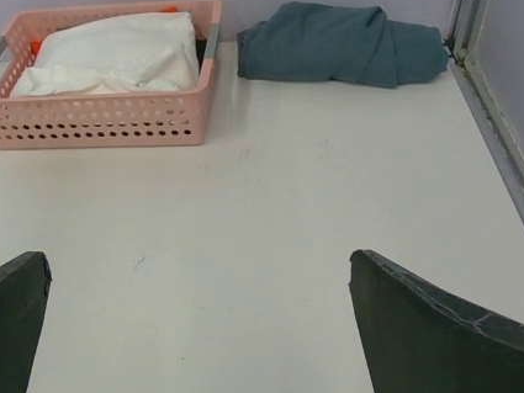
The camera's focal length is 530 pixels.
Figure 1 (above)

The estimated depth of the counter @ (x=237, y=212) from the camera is 547 millimeters.
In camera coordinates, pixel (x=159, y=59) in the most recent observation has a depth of 587 millimeters.
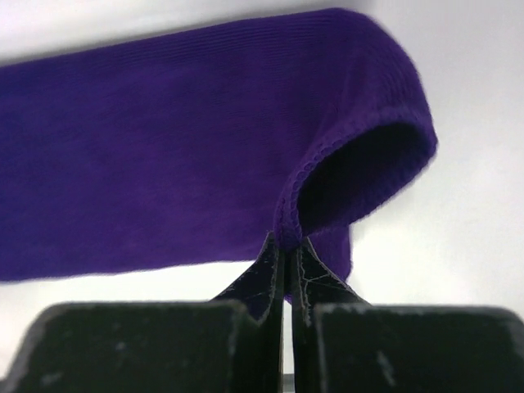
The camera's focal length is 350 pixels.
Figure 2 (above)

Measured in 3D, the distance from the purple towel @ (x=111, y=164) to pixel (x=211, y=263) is 96 millimeters.
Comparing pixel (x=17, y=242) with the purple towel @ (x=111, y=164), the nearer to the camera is the purple towel @ (x=111, y=164).
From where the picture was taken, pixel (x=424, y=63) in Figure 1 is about 666 millimeters away.
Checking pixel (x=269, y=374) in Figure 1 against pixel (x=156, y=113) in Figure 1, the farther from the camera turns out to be pixel (x=156, y=113) in Figure 1.
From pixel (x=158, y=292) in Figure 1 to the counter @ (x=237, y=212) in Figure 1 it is 119 millimeters.
